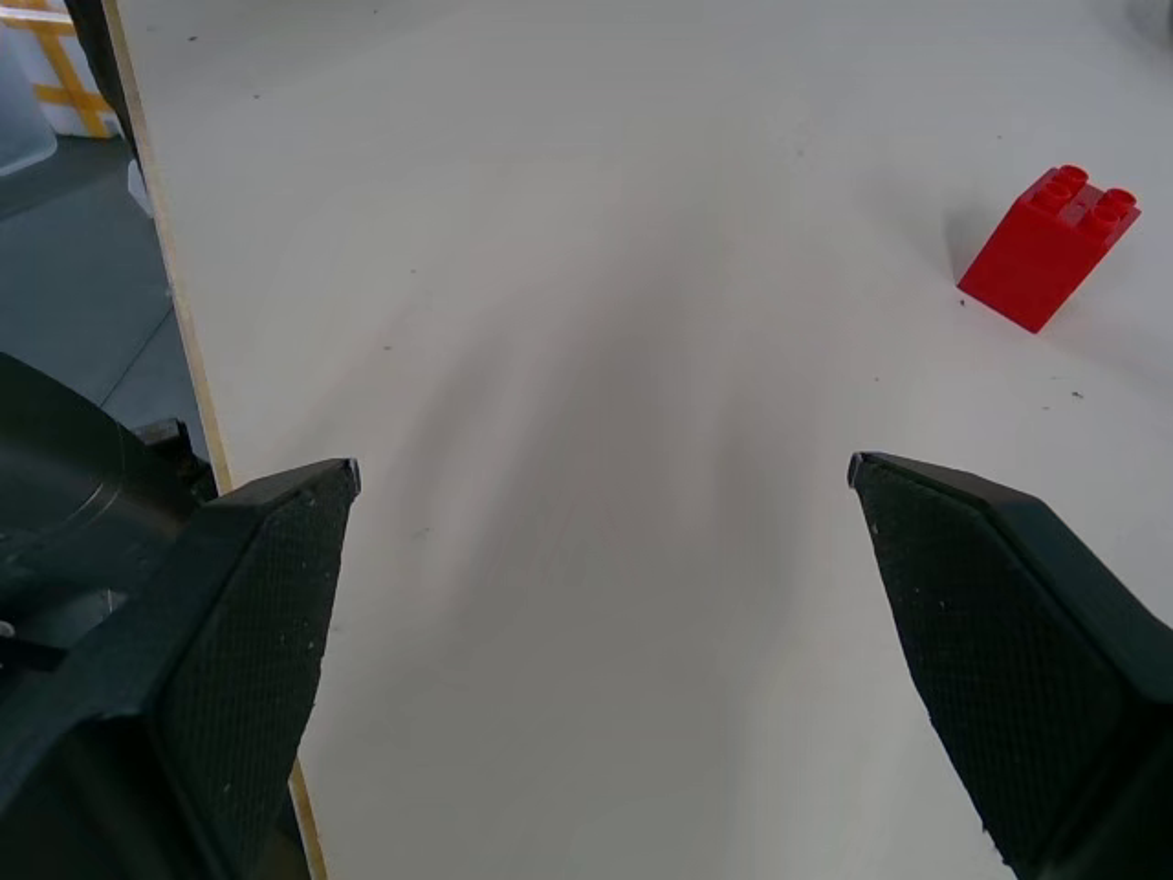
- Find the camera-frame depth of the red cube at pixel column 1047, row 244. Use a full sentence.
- Along the camera's viewing axis, the red cube at pixel column 1047, row 244 is 224 millimeters out.
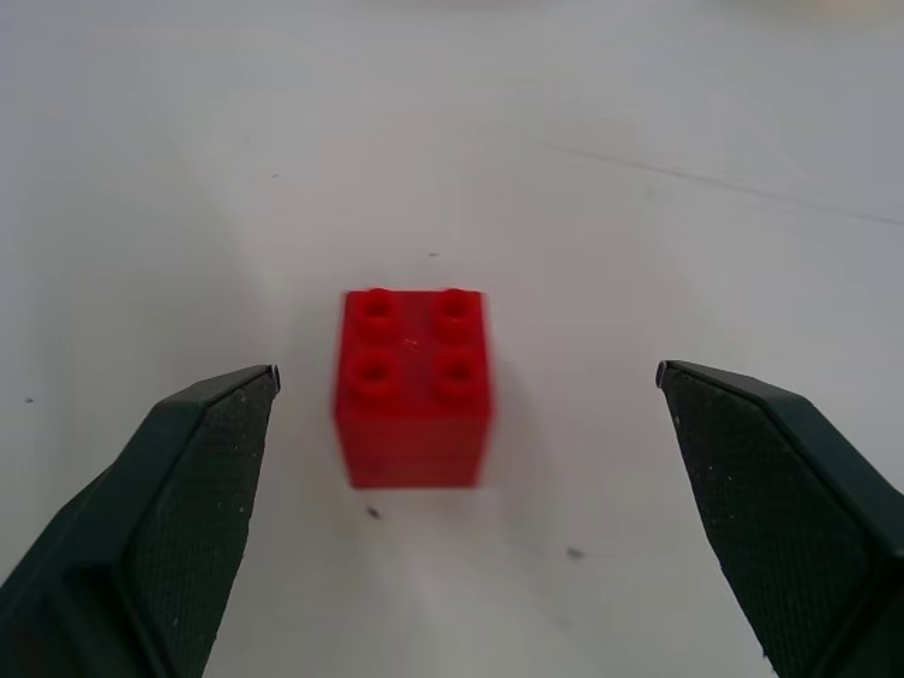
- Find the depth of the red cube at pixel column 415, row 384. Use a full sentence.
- Along the camera's viewing axis, the red cube at pixel column 415, row 384 is 113 millimeters out.
